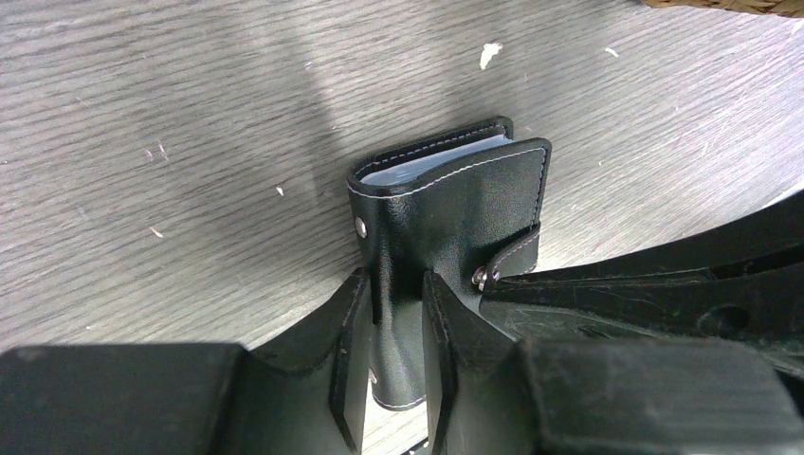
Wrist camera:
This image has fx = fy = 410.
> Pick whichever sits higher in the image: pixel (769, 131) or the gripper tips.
Pixel (769, 131).
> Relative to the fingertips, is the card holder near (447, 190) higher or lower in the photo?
Higher.
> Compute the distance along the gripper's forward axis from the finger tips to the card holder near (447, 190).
1.1 cm.
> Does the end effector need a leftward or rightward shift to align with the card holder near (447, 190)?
Right.
